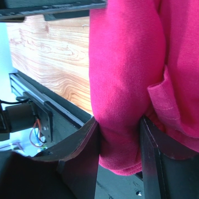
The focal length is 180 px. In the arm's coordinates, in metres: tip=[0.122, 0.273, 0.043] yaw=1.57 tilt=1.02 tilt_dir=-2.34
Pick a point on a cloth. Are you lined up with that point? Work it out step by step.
Cloth: at (194, 75)
Going straight down, the gripper lands at: (144, 111)
Error right in the image ≈ 0.053 m
Error up in the image ≈ 0.040 m
Image right, in the arm's axes = (cos(yaw), sin(yaw)) = (cos(1.57), sin(1.57)) = (0.001, 1.000)
Image up, in the arm's axes = (-sin(yaw), cos(yaw)) = (-1.000, 0.001)
Move = error right · image right + error up · image up = 0.053 · (0.001, 1.000) + 0.040 · (-1.000, 0.001) = (-0.040, 0.053) m
Target = tip + move = (0.122, 0.273) + (-0.040, 0.053) = (0.082, 0.326) m
Distance to move = √((-0.040)² + 0.053²) = 0.066 m
Lined up (within 0.02 m)? 0.066 ≥ 0.02, so no
